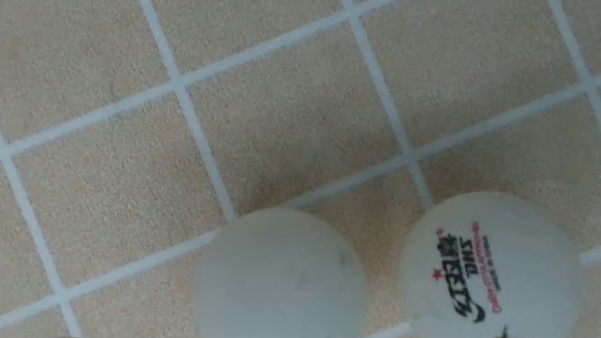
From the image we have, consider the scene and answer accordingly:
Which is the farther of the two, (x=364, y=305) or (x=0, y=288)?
(x=0, y=288)

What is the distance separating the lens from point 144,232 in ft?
0.675

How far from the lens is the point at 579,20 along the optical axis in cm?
21.2

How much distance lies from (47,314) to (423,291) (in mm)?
96

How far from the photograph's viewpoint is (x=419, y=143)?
0.686 feet

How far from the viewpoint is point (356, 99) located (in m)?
0.209

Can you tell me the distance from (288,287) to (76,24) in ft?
0.303

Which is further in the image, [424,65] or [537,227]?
[424,65]

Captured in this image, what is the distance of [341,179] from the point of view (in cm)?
20.8

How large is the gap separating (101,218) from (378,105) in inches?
3.03

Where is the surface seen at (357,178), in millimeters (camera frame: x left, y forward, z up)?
(-15, 208, -2)

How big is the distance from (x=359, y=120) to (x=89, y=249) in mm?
77

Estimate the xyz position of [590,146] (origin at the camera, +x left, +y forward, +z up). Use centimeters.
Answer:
(-7.4, 21.0, 0.6)

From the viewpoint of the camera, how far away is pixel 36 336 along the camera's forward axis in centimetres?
20.3

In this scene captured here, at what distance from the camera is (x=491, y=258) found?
168 millimetres

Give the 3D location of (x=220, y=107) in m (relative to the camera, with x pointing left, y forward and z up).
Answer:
(0.021, 0.208, 0.016)

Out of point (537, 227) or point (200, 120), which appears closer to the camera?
point (537, 227)

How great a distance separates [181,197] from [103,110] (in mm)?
30

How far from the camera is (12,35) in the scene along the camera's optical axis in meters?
0.208

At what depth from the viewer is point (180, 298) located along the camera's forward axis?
0.205 metres

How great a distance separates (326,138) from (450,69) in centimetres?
3.6
